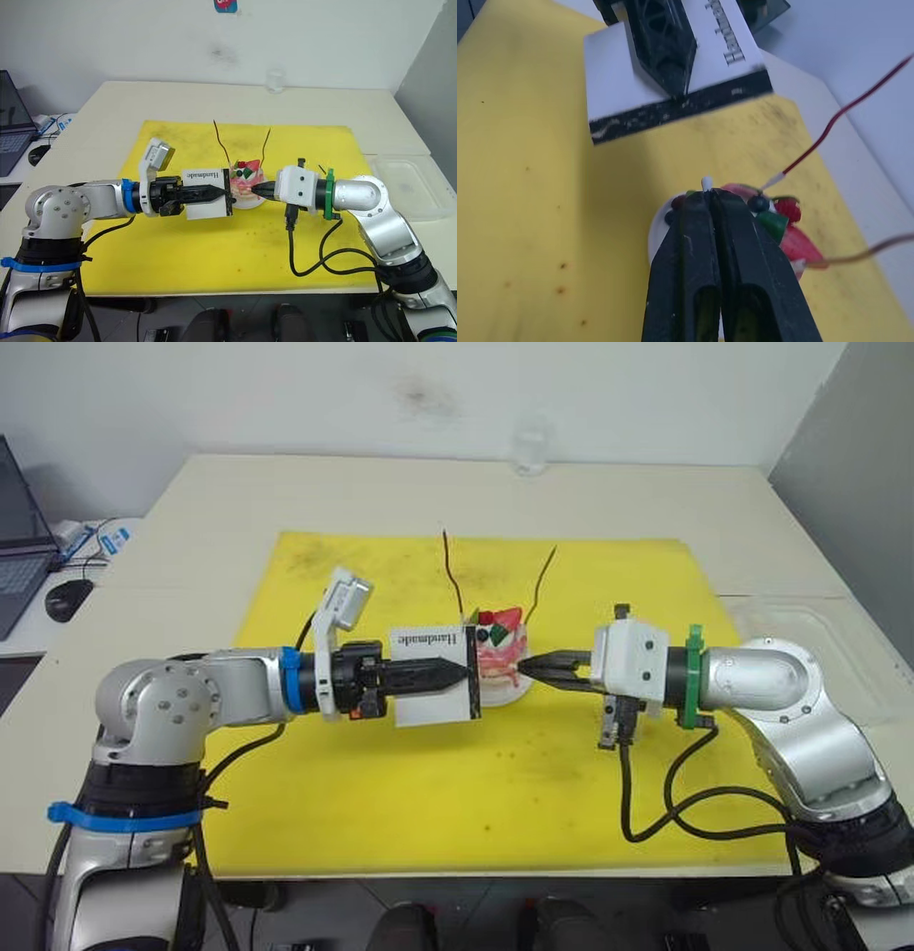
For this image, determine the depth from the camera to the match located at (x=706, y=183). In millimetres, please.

112 millimetres

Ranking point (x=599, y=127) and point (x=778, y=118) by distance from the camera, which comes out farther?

Point (x=778, y=118)

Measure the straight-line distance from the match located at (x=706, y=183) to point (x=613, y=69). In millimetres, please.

73 millimetres

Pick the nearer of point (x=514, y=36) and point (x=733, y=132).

Point (x=514, y=36)

